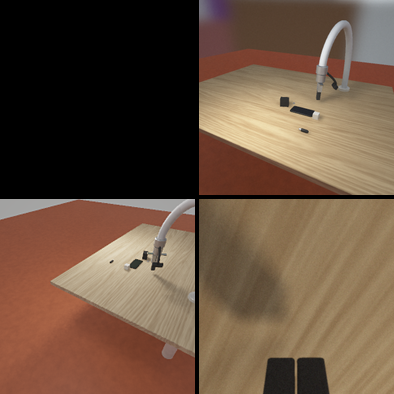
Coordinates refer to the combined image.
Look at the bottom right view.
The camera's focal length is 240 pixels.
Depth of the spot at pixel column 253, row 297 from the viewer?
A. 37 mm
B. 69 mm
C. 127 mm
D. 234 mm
C.
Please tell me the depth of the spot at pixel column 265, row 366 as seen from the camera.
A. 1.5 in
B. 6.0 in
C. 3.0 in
B.
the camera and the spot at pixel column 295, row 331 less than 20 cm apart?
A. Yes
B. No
A.
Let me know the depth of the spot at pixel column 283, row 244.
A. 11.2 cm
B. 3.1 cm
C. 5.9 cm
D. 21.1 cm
A.
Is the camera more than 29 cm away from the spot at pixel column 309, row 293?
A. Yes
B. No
B.
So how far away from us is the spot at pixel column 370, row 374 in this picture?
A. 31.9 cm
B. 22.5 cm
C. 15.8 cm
C.
